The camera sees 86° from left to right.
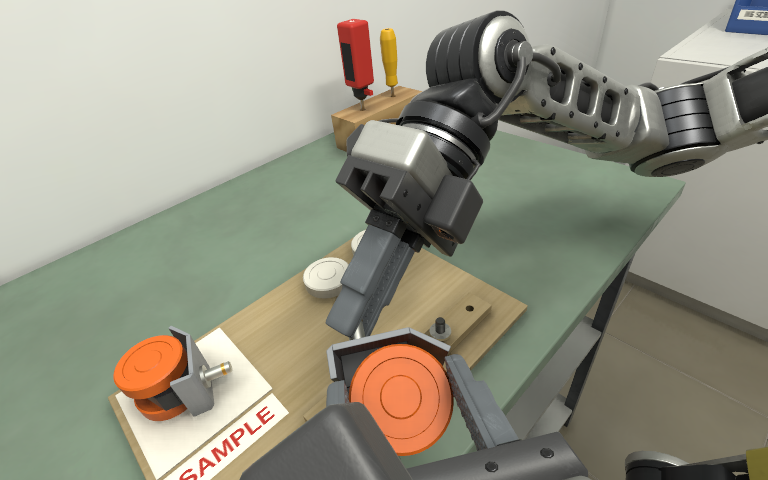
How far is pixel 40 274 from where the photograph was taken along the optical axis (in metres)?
0.601

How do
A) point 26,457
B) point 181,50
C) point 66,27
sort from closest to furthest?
point 26,457, point 66,27, point 181,50

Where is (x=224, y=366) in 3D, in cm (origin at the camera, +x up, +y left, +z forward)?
(-12.1, 15.2, 39.1)

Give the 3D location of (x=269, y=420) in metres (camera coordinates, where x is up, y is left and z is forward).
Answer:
(-0.168, 0.106, 0.381)

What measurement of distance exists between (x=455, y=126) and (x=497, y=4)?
110.6cm

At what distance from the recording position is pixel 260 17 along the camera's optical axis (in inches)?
28.19

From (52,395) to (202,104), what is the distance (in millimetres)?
484

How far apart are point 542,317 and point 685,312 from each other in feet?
4.149

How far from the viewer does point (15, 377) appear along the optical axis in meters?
0.458

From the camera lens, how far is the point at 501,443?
0.557 feet

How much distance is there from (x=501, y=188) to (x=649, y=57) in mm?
1465

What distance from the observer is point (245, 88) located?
29.44 inches

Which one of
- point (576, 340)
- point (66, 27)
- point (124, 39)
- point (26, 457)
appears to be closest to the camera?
point (26, 457)

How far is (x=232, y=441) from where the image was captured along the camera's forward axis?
14.50 inches

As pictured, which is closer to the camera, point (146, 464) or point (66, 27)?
point (146, 464)

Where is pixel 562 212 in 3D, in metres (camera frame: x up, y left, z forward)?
(0.040, -0.262, 0.600)

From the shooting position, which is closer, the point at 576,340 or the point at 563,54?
the point at 563,54

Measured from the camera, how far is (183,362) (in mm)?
382

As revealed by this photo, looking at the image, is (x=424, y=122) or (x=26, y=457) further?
(x=26, y=457)

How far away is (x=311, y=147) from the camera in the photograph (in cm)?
85.1

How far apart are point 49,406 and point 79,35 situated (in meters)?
0.475

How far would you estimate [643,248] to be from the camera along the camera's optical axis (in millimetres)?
1361

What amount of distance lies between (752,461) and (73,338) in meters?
0.836
